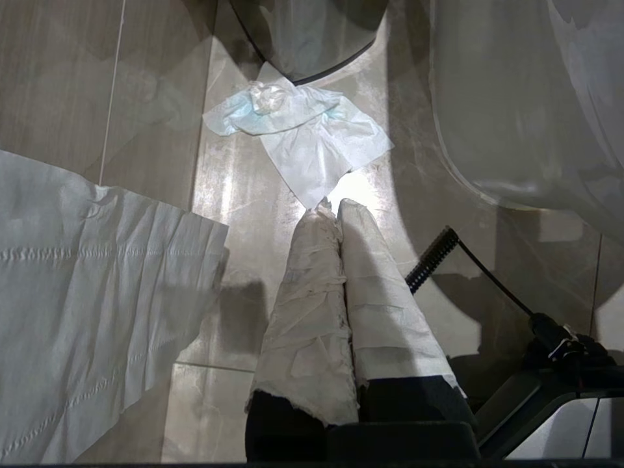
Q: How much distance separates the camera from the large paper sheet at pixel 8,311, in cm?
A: roughly 10.3 cm
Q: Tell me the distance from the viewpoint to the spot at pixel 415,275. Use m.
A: roughly 0.632 m
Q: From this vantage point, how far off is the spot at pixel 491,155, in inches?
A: roughly 22.1 in
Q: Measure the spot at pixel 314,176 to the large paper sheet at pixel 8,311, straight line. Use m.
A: roughly 0.543 m
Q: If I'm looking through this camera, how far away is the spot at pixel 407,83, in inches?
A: roughly 25.7 in
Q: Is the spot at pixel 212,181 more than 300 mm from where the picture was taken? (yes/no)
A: yes
